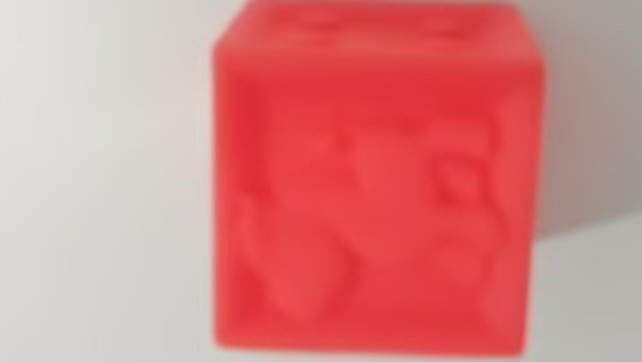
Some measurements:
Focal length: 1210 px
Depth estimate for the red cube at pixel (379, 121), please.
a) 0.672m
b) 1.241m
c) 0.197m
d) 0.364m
c) 0.197m
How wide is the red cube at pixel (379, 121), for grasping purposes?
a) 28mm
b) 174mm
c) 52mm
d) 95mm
c) 52mm
